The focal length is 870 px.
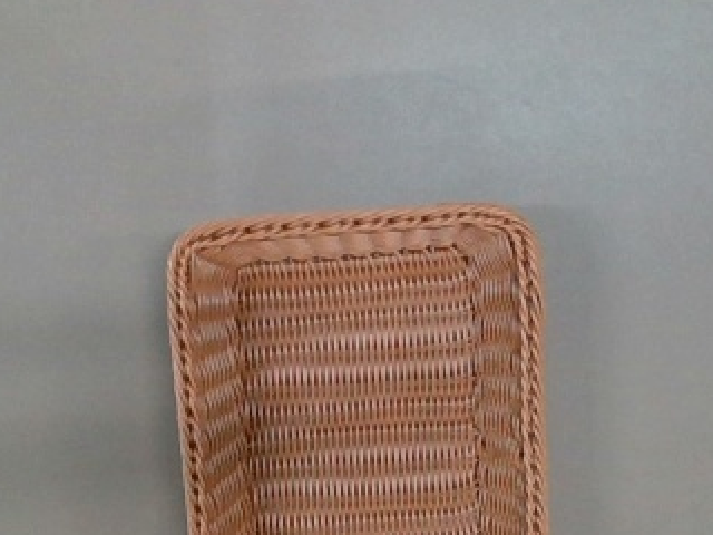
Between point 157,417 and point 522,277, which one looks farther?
point 157,417

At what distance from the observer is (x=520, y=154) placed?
1.994 ft

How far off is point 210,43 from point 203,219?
0.122m

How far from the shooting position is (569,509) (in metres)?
0.631

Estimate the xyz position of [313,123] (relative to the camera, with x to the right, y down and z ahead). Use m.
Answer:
(-0.030, -0.100, 0.608)

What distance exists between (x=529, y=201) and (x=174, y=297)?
0.254 meters

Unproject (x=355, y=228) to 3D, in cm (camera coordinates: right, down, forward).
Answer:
(-0.1, -2.6, 57.5)

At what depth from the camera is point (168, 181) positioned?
0.614m

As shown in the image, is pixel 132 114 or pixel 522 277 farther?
pixel 132 114

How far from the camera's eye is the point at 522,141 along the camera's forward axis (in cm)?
60.7

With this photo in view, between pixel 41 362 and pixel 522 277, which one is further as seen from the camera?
pixel 41 362

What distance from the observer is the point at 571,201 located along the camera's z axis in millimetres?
610

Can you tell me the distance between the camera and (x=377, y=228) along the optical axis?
0.574 metres

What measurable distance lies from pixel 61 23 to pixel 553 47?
1.124 feet

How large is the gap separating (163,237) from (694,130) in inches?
15.01

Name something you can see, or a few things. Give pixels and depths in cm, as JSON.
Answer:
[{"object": "basket", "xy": [362, 451], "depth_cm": 62.4}]

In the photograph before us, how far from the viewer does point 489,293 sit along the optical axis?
59.5cm

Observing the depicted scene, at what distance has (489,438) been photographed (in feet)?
2.008
